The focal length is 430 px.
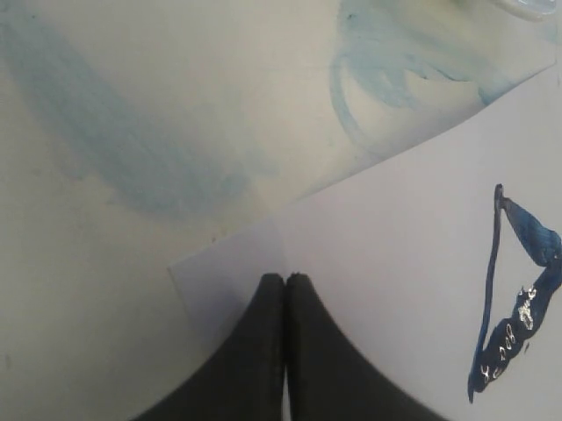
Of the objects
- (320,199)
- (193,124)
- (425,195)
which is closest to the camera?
(193,124)

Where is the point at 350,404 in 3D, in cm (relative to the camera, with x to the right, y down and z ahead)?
(1.0, 3.1, 6.3)

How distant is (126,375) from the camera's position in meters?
0.099

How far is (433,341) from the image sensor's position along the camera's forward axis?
0.159 meters

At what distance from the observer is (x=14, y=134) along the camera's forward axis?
9.5cm

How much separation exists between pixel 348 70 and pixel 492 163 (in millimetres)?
91

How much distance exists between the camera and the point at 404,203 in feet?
0.533

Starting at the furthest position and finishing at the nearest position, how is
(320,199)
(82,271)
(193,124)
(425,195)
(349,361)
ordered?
1. (425,195)
2. (320,199)
3. (193,124)
4. (82,271)
5. (349,361)

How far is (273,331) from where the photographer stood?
0.086 metres

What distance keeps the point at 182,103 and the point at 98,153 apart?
27 mm

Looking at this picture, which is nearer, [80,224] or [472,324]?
[80,224]

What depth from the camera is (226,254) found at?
11.8cm

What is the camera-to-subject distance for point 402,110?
0.172 m

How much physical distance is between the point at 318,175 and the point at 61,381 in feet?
0.292

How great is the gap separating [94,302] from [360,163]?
9.6 cm

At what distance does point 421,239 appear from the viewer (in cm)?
16.5

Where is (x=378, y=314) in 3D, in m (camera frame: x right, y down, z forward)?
(0.033, 0.041, 0.146)

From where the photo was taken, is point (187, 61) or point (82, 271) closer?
point (82, 271)

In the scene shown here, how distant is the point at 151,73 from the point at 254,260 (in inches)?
2.29

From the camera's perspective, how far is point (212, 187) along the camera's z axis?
0.390 feet

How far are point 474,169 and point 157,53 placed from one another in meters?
0.144

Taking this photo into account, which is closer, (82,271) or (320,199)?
(82,271)

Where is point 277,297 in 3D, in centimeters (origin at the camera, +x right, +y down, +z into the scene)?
(-0.1, 2.5, 10.0)
